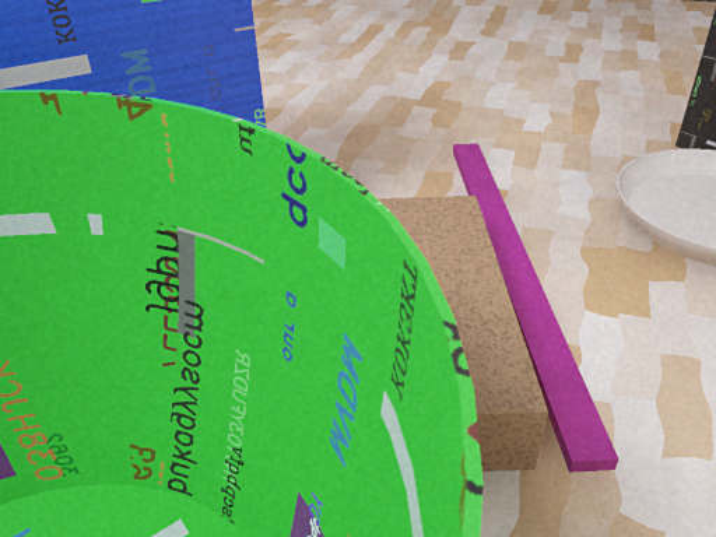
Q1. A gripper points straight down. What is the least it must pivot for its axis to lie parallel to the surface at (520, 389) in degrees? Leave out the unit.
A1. 90

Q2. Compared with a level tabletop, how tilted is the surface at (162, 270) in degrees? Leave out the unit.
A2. 80

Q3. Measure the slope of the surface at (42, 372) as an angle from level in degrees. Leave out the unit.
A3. 77

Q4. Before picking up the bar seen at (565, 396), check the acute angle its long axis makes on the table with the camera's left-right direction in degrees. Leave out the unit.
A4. 87

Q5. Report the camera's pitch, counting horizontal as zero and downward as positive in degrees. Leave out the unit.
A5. 37

